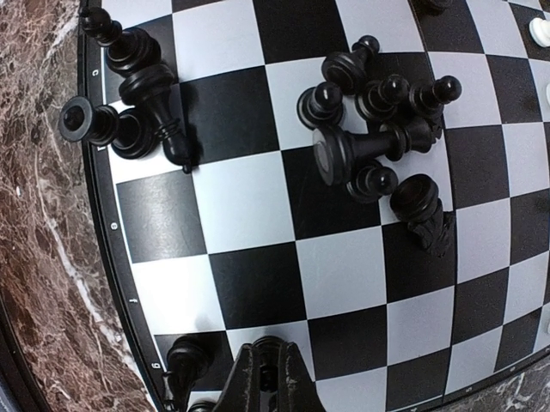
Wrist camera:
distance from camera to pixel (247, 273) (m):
0.10
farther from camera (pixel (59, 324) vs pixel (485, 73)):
pixel (59, 324)
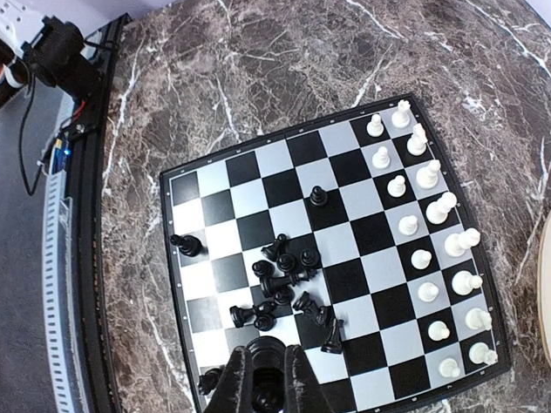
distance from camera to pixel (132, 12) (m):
0.49
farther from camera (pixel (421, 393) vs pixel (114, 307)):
pixel (114, 307)
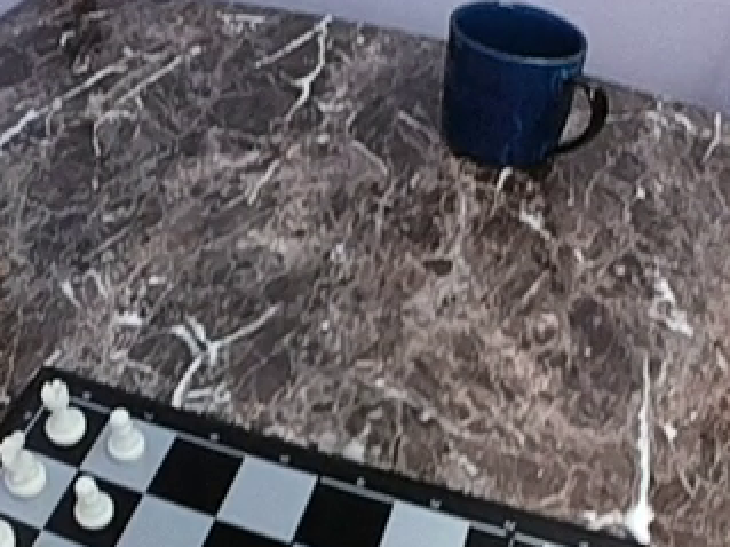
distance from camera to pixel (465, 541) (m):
0.29
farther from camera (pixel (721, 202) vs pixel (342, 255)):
pixel (721, 202)
